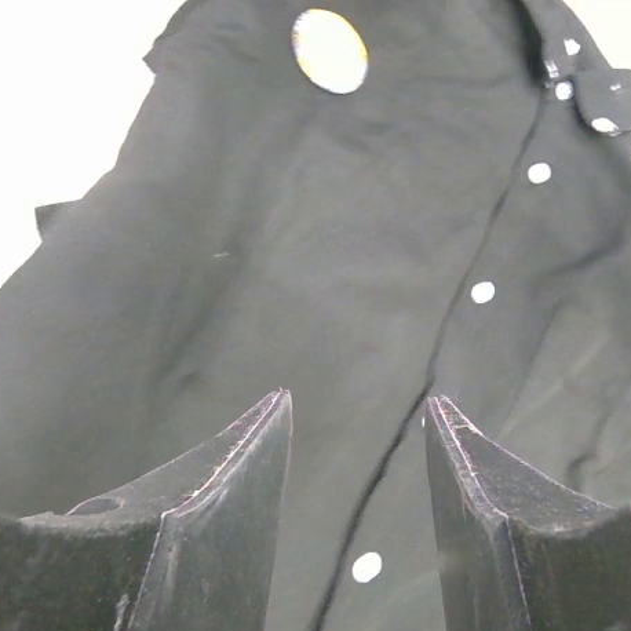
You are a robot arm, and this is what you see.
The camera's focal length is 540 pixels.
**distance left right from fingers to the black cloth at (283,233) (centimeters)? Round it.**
left 4 cm

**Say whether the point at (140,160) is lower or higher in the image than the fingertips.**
higher

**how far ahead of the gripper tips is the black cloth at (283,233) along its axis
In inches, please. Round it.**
5 in

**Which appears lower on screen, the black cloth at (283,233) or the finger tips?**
the finger tips

